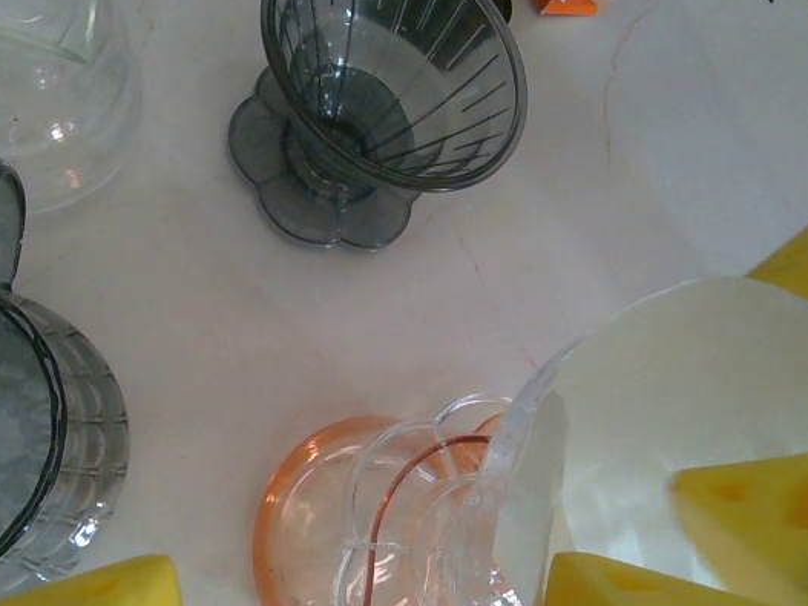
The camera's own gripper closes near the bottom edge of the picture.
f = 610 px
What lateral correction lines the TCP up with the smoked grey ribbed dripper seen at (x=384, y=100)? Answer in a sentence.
The arm's lateral step to align the jaws with the smoked grey ribbed dripper seen at (x=384, y=100) is 1.1 centimetres to the right.
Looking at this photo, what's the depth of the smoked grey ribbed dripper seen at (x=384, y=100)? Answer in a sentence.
Along the camera's viewing axis, the smoked grey ribbed dripper seen at (x=384, y=100) is 27.0 centimetres out.
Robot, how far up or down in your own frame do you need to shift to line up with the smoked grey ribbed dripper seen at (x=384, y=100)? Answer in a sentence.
To bring the jaws onto the smoked grey ribbed dripper seen at (x=384, y=100) vertically in the wrist view, the gripper should travel 6.0 centimetres up.
